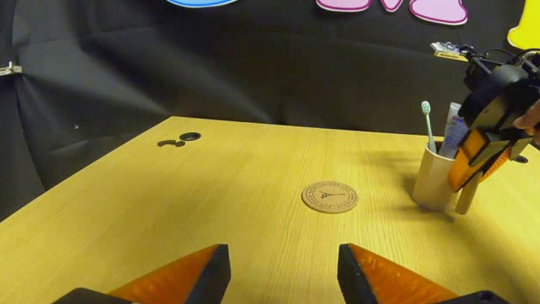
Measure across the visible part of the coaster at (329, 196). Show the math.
True span ~ 9.2 cm
Edges: (301, 193), (357, 200)
Span in the image = sqrt((357 - 301)**2 + (200 - 193)**2) = 56 px
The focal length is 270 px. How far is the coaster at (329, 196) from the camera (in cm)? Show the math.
Distance from the camera = focal length * true span / span in the image = 270 * 9.2 / 56 = 44.4 cm
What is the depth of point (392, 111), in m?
0.668
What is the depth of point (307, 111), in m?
0.719
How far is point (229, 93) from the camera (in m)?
0.718
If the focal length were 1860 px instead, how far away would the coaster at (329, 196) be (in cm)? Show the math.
Distance from the camera = focal length * true span / span in the image = 1860 * 9.2 / 56 = 305.6 cm
